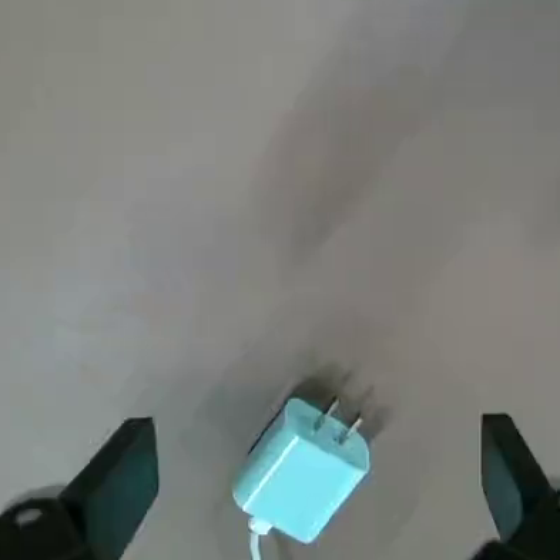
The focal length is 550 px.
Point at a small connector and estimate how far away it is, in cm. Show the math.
Position in the image: (309, 459)
Edge pixels: (261, 523), (340, 420)
Apparent size = √((340 − 261)² + (523 − 420)²) = 130 px
Real size ≈ 5.3 cm
Depth = focal length × real size ÷ apparent size = 550 × 5.3 ÷ 130 = 22.4 cm
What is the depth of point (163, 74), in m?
0.209
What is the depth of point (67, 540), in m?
0.088
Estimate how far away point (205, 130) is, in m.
0.215
